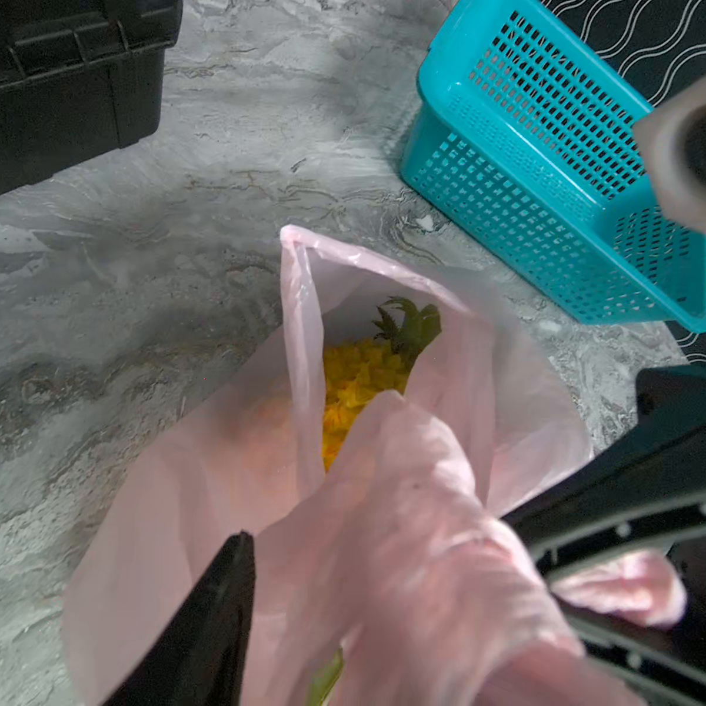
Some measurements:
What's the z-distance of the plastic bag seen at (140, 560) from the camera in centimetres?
24.5
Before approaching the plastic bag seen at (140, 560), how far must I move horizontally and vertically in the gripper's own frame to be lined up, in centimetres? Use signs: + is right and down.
-12.0, 14.0
